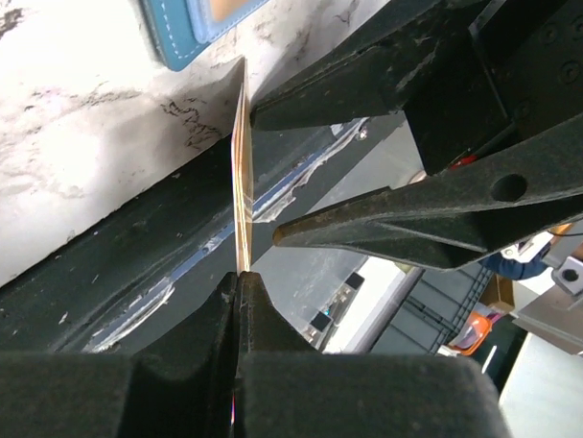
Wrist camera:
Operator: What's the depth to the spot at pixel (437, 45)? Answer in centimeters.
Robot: 16.5
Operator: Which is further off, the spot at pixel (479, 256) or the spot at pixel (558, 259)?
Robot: spot at pixel (558, 259)
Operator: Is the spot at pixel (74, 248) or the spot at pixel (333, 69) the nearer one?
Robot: spot at pixel (74, 248)
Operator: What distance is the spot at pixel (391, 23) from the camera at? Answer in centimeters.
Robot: 15.3
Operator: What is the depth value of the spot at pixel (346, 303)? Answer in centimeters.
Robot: 78.0
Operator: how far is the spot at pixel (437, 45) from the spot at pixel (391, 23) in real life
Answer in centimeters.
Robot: 2.4
